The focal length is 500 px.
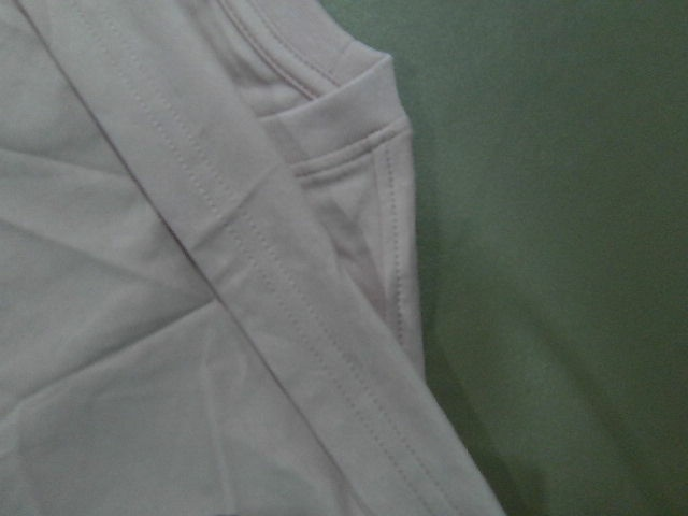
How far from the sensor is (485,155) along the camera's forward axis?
151mm

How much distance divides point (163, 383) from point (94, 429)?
0.076 feet

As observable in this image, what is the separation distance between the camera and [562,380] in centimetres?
14.8

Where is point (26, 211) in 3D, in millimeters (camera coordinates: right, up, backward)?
(-92, 13, -144)

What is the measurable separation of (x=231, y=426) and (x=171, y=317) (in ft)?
0.117

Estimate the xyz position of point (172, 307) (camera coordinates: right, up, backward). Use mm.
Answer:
(-50, -15, -143)

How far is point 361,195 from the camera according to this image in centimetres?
14.7

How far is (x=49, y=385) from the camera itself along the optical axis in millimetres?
141

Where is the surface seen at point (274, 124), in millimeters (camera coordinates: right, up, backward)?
(-21, 39, -147)

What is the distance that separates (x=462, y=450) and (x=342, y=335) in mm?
49

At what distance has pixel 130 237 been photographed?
0.471ft

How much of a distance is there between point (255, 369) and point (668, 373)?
124 mm

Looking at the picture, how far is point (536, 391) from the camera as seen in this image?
0.485 feet

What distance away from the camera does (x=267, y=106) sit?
148 millimetres

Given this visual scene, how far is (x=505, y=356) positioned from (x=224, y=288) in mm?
85

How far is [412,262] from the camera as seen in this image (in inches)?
5.76

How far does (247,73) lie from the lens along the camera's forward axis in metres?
0.148

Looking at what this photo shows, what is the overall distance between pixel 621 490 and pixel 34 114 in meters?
0.206
